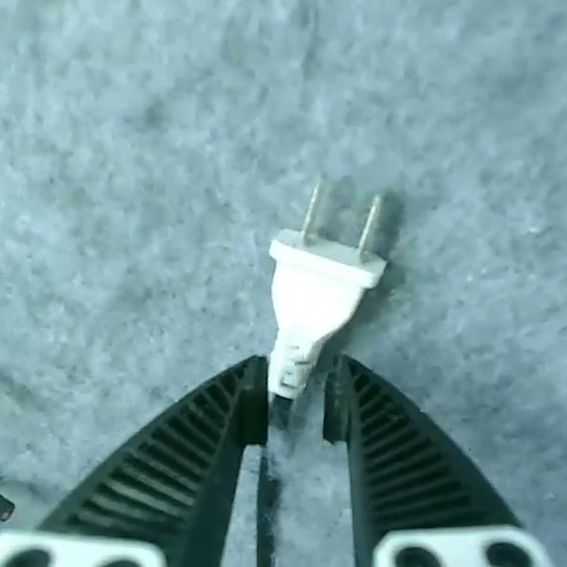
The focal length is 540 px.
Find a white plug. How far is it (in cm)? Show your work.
Pixel: (322, 276)
Edges: (275, 260), (352, 314)
Apparent size = sqrt((352 - 275)^2 + (314 - 260)^2) = 94 px
Real size: about 2.0 cm
Depth = focal length * real size / apparent size = 540 * 2.0 / 94 = 11.5 cm
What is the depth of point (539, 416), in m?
0.128
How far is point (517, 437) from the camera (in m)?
0.132
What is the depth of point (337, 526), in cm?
15.4
